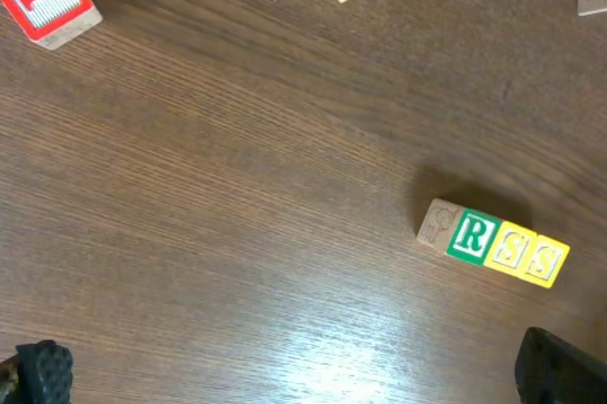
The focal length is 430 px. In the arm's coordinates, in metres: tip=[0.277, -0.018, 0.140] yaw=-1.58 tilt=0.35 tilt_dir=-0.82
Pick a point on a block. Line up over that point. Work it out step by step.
Block: pixel (47, 1)
Going straight down, the gripper lands at: (208, 214)
Offset right in the image ≈ -0.065 m
Offset up in the image ≈ 0.098 m
Image right, in the arm's axes = (cos(yaw), sin(yaw)) = (cos(-1.58), sin(-1.58)) = (-0.009, -1.000)
Image up, in the arm's axes = (-sin(yaw), cos(yaw)) = (1.000, -0.009)
Move = offset right × image right + offset up × image up = -0.065 × (-0.009, -1.000) + 0.098 × (1.000, -0.009) = (0.099, 0.064) m
New position = tip + move = (0.277, -0.018) + (0.099, 0.064) = (0.376, 0.046) m
Distance to move = √(0.099² + 0.064²) = 0.118 m
Lined up already (within 0.02 m)? 0.118 ≥ 0.02, so no
